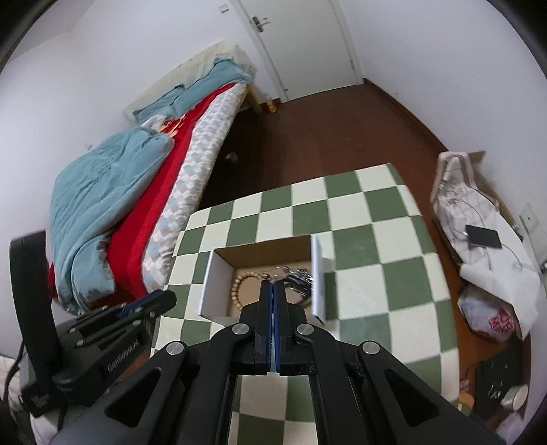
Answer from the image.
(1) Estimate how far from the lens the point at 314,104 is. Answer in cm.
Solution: 166.6
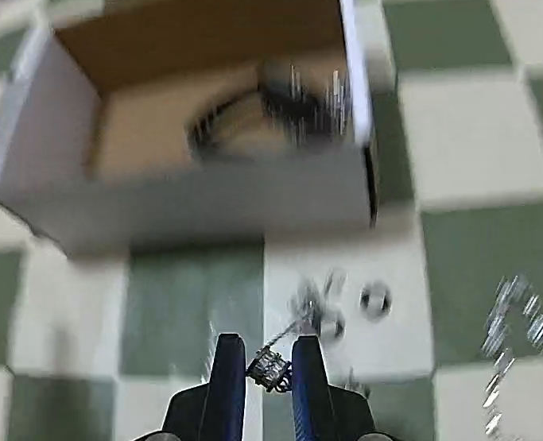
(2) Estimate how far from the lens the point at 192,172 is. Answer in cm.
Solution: 19.3
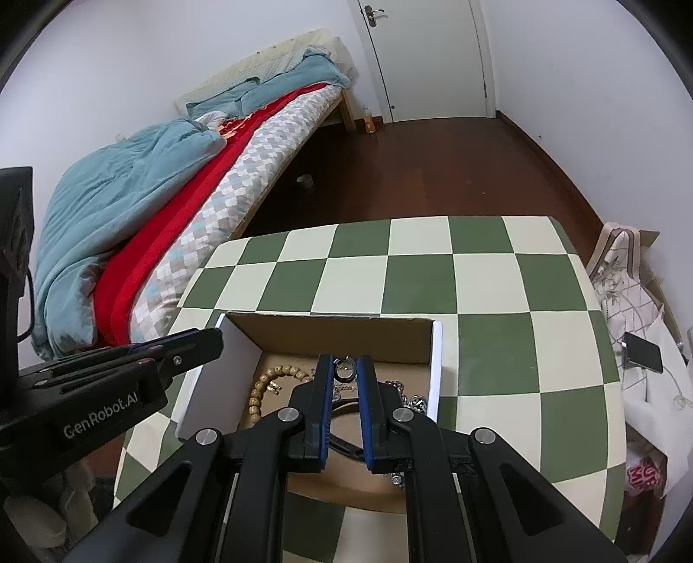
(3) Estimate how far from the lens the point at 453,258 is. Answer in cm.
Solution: 27.2
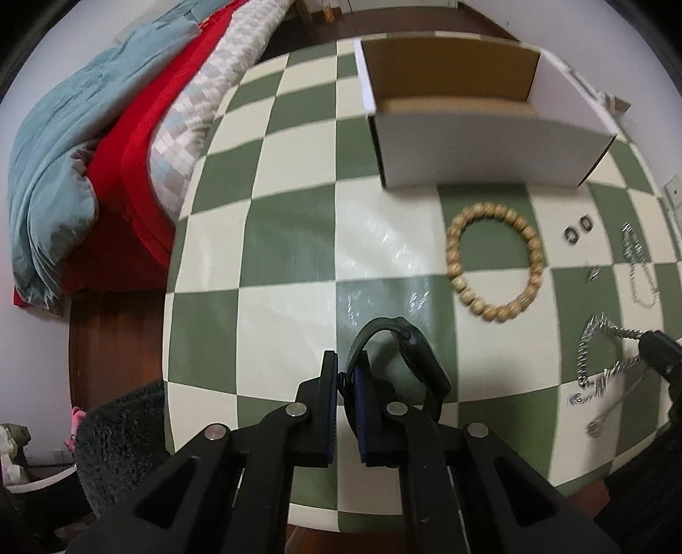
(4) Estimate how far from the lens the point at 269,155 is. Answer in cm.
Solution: 21.0
